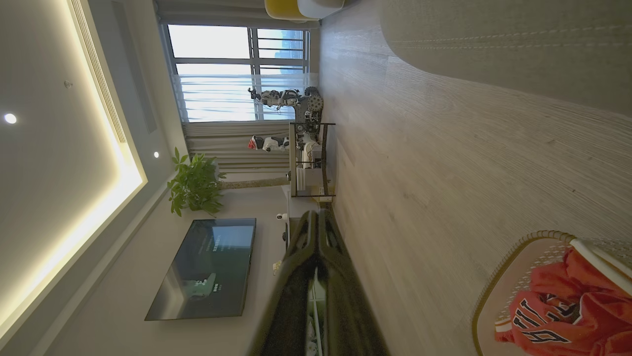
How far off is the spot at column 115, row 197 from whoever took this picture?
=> 305 cm
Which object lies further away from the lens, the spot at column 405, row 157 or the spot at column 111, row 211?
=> the spot at column 111, row 211
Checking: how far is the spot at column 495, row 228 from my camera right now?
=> 58 cm
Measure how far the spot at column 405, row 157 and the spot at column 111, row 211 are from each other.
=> 336 cm
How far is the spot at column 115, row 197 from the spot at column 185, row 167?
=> 89 cm
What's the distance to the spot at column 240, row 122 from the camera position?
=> 387 cm
